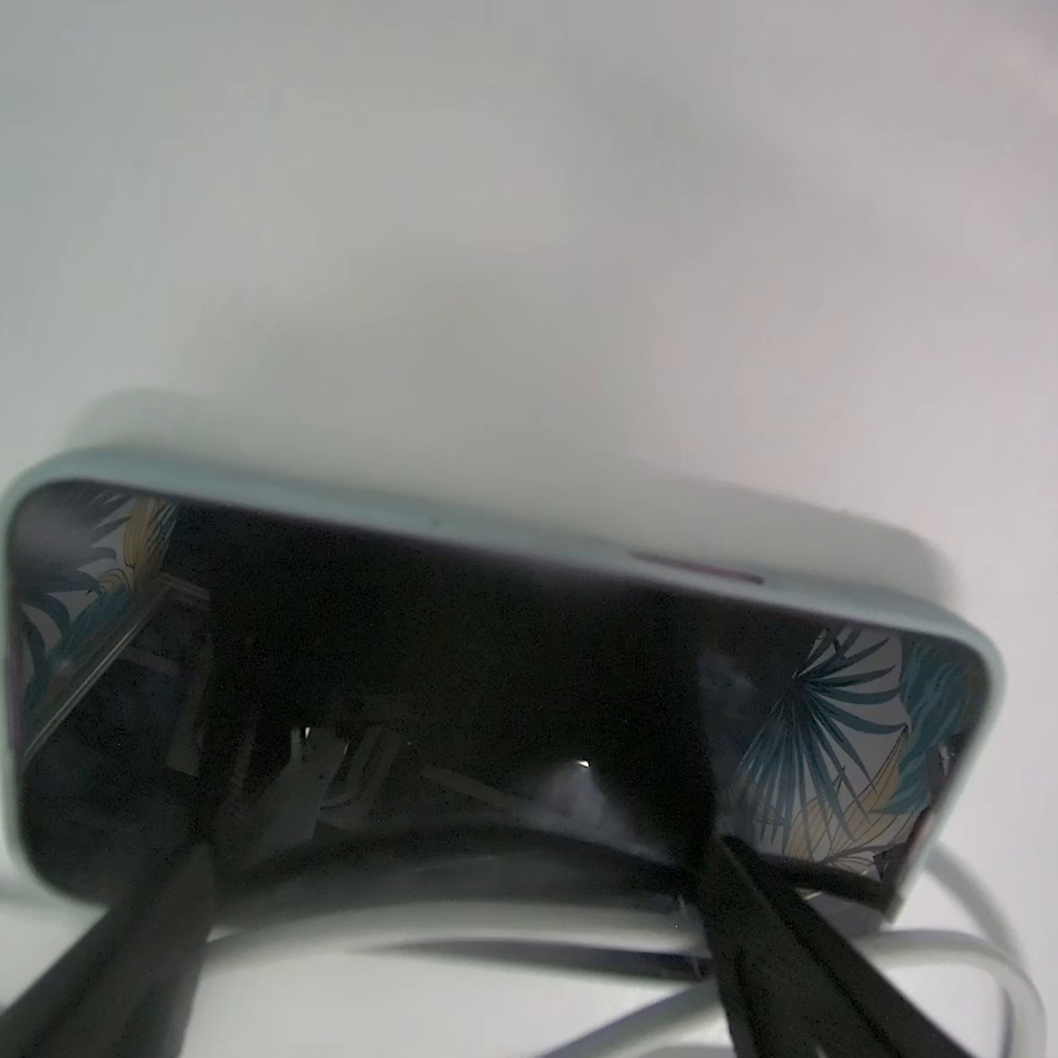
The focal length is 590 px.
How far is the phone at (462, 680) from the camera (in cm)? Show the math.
Real size ≈ 15.8 cm
Edge pixels: (2, 673), (996, 689)
Size in pixels = √((996 - 2)² + (689 - 673)²) = 994 px
Depth = focal length · real size / size in pixels = 590 · 15.8 / 994 = 9.4 cm
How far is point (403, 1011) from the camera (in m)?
0.115
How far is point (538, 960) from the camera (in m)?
0.110
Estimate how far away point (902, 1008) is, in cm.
6.1
